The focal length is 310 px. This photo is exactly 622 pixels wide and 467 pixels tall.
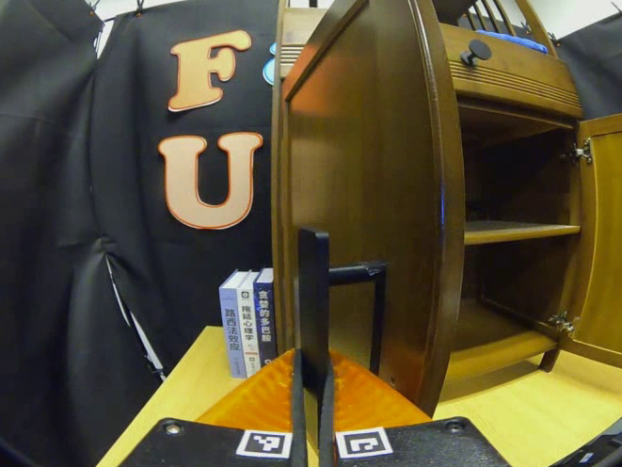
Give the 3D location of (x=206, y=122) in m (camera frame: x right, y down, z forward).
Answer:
(-0.324, -0.377, 0.825)

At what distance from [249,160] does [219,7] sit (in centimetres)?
69.5

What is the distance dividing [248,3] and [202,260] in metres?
1.05

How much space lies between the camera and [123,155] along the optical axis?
0.80 meters

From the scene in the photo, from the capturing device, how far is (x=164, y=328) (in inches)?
38.00

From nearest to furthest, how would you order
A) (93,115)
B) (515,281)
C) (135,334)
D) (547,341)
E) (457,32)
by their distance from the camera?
(457,32) → (547,341) → (515,281) → (93,115) → (135,334)

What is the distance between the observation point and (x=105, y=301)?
0.78 metres

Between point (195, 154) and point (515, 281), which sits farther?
point (195, 154)

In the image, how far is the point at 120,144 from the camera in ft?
2.59

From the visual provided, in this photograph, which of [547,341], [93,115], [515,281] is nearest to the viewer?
[547,341]

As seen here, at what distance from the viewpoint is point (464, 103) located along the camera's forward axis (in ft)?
1.21

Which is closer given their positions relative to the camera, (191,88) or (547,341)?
(547,341)

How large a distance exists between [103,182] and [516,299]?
4.102 ft

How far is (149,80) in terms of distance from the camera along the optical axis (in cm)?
78.0

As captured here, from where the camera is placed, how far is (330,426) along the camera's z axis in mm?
76

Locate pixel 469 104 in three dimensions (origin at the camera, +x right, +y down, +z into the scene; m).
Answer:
(0.241, -0.216, 0.371)

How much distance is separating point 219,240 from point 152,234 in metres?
0.24

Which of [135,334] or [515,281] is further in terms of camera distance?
[135,334]

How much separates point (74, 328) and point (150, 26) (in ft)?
3.88

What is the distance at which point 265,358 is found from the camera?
2.051 feet

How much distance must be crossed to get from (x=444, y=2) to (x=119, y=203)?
49.95 inches

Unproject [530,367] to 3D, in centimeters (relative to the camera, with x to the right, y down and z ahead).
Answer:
(52.4, 39.1, 52.0)

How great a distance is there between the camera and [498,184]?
689 mm
